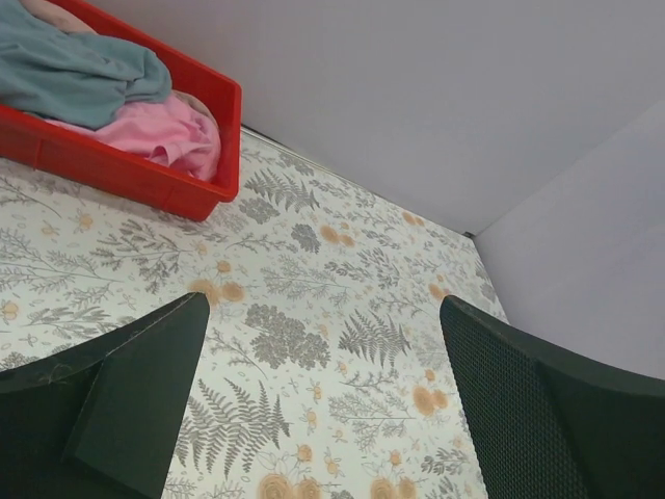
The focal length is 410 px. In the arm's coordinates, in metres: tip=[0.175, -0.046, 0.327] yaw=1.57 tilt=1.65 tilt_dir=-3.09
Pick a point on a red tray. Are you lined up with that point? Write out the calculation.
Red tray: pixel (33, 142)
Going straight down, the gripper lands at: (101, 497)
Offset right in the image ≈ -0.196 m
Offset up in the image ≈ 0.298 m
Image right, in the arm's axes = (cos(yaw), sin(yaw)) = (cos(1.57), sin(1.57)) = (0.001, 1.000)
Image up, in the arm's axes = (-sin(yaw), cos(yaw)) = (-1.000, 0.001)
Move = offset right * image right + offset up * image up = -0.196 * (0.001, 1.000) + 0.298 * (-1.000, 0.001) = (-0.298, -0.196) m
Target = tip + move = (0.175, -0.046) + (-0.298, -0.196) = (-0.123, -0.242) m
Length of the move = sqrt((-0.298)^2 + (-0.196)^2) = 0.357 m
Lined up (within 0.02 m)? 0.357 >= 0.02, so no
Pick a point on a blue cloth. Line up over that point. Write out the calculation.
Blue cloth: pixel (73, 78)
Going straight down, the gripper lands at: (101, 497)
Offset right in the image ≈ -0.191 m
Offset up in the image ≈ 0.349 m
Image right, in the arm's axes = (cos(yaw), sin(yaw)) = (cos(1.57), sin(1.57)) = (0.001, 1.000)
Image up, in the arm's axes = (-sin(yaw), cos(yaw)) = (-1.000, 0.001)
Move = offset right * image right + offset up * image up = -0.191 * (0.001, 1.000) + 0.349 * (-1.000, 0.001) = (-0.349, -0.191) m
Target = tip + move = (0.175, -0.046) + (-0.349, -0.191) = (-0.174, -0.237) m
Length of the move = sqrt((-0.349)^2 + (-0.191)^2) = 0.398 m
Lined up before moving (within 0.02 m)? 0.398 >= 0.02, so no
